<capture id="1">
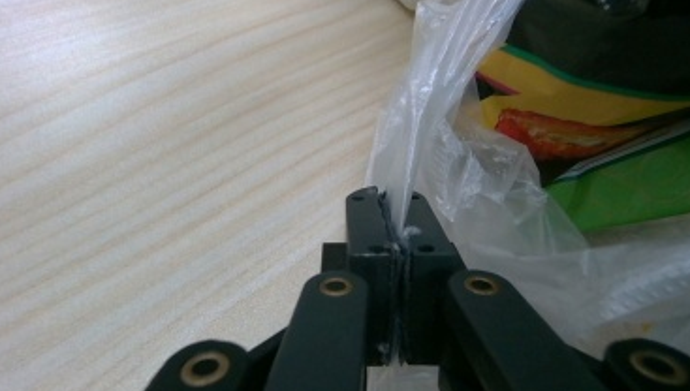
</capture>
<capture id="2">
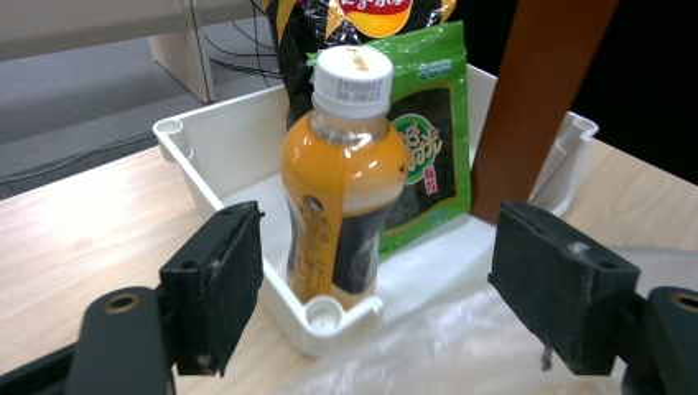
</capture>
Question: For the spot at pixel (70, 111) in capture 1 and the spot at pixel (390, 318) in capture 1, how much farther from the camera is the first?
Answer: 6.1 cm.

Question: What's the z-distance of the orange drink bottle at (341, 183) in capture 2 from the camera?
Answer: 14.8 cm.

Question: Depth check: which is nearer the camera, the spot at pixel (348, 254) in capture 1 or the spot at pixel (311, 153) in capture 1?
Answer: The spot at pixel (348, 254) in capture 1.

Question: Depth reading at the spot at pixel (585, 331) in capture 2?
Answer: 6.8 cm.

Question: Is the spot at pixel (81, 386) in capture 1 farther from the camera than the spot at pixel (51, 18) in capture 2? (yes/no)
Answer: No.

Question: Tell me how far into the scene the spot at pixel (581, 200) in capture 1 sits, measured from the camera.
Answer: 12.7 cm.

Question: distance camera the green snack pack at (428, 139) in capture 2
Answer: 26.3 cm.

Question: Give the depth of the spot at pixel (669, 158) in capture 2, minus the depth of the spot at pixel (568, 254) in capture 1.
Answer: 36.6 cm.

